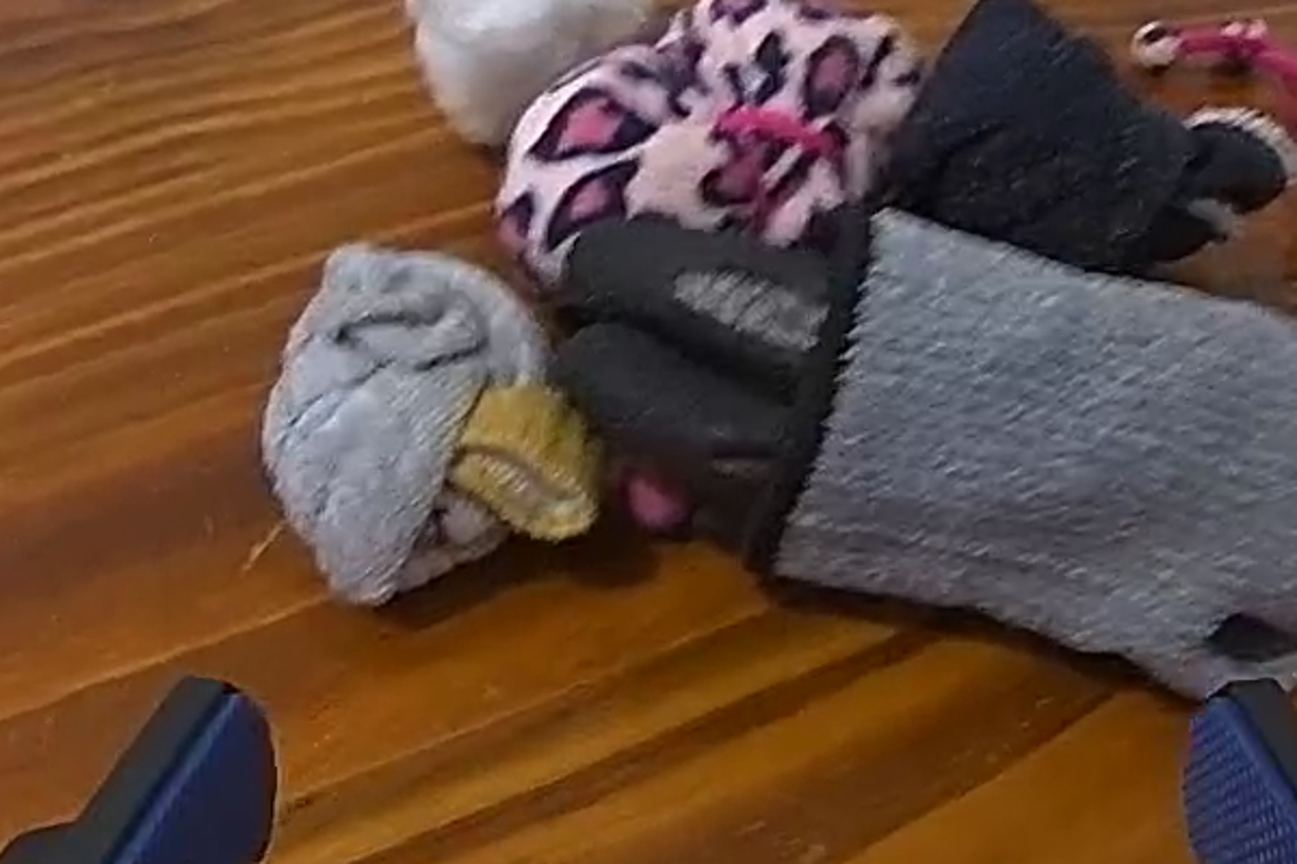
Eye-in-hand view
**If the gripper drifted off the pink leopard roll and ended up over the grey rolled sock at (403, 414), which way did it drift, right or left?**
left

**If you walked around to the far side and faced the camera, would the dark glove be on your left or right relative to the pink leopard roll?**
left

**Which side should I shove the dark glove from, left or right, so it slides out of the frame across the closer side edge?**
left

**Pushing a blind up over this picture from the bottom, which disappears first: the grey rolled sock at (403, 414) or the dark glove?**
the grey rolled sock

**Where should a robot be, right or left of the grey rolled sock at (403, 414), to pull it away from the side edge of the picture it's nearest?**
right

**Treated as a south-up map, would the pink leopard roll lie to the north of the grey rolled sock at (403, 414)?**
no

